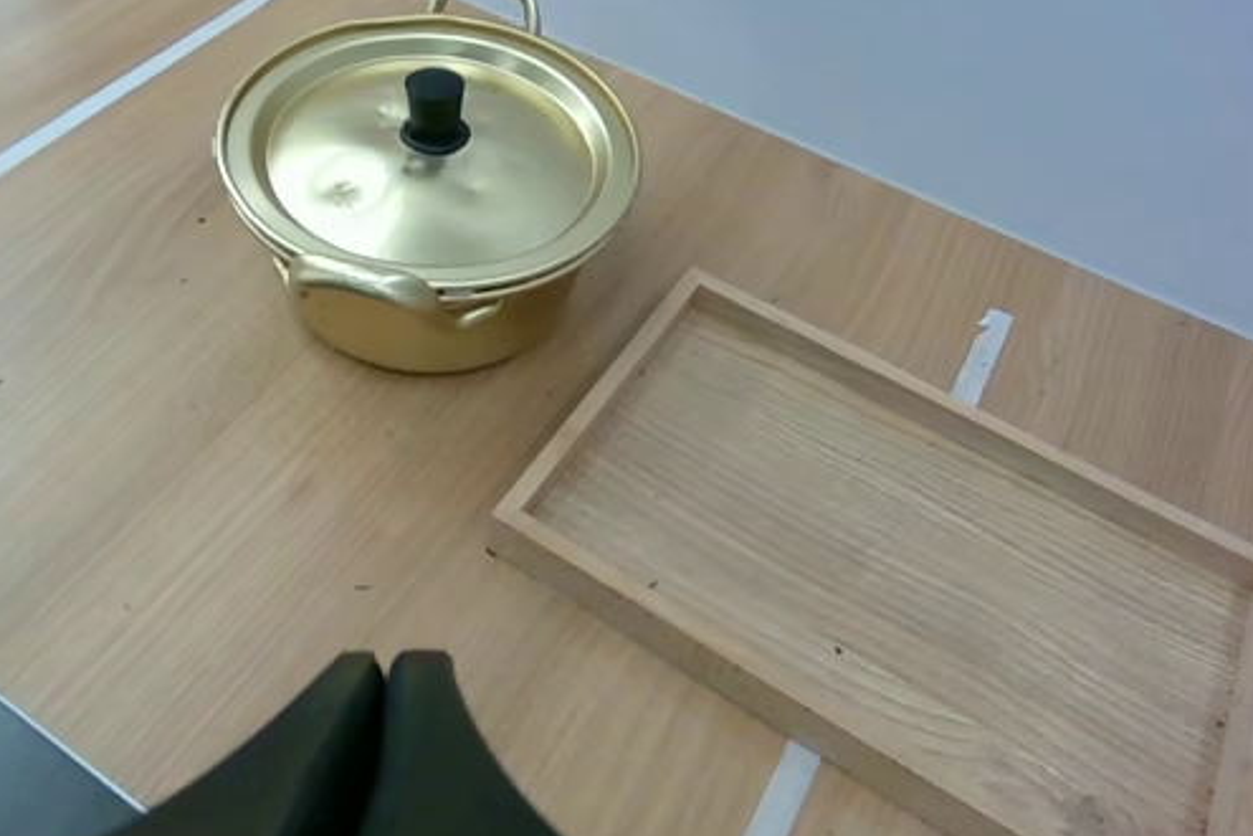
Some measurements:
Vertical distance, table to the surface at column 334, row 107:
3 in
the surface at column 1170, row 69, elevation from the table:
4 in
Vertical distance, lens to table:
13 in
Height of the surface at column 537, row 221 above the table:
3 in
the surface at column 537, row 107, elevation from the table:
3 in
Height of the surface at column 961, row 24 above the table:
4 in
